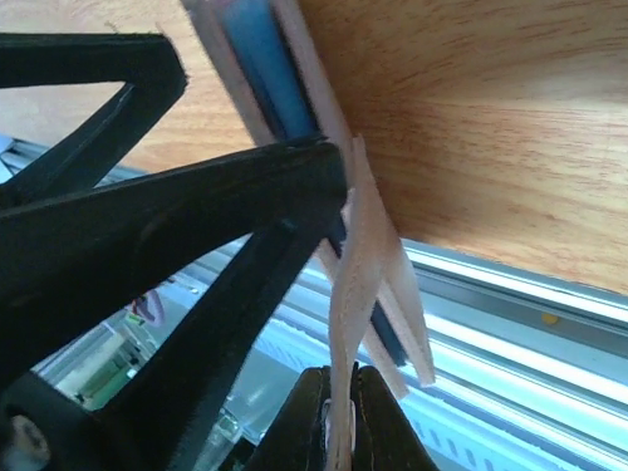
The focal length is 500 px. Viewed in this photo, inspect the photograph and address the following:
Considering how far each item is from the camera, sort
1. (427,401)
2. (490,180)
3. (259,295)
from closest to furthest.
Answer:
1. (259,295)
2. (490,180)
3. (427,401)

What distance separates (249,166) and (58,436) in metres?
0.050

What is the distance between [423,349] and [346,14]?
4.33 inches

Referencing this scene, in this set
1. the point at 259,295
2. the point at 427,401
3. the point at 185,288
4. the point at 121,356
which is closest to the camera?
the point at 259,295

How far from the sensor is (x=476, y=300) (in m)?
0.193

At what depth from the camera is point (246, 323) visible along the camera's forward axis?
0.093 m

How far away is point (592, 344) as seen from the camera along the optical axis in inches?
6.37

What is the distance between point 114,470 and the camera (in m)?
0.084

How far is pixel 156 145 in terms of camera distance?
280 millimetres

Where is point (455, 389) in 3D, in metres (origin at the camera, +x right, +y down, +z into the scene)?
(0.065, 0.071, 0.227)

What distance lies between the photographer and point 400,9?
0.381 ft

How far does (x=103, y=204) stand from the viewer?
66 millimetres

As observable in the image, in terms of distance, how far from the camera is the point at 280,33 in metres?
0.134

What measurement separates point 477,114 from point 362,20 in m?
0.039

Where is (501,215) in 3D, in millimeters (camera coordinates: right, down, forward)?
(54, -6, 140)

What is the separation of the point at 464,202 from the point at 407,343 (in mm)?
52

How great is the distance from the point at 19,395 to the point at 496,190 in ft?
0.383

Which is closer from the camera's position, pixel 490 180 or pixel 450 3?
pixel 450 3

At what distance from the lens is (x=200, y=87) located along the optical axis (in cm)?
20.4

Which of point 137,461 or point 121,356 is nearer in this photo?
point 137,461

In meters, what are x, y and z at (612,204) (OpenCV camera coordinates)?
(0.071, -0.007, 0.113)

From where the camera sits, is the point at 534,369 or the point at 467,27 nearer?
the point at 467,27

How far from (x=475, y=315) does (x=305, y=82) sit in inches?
4.39
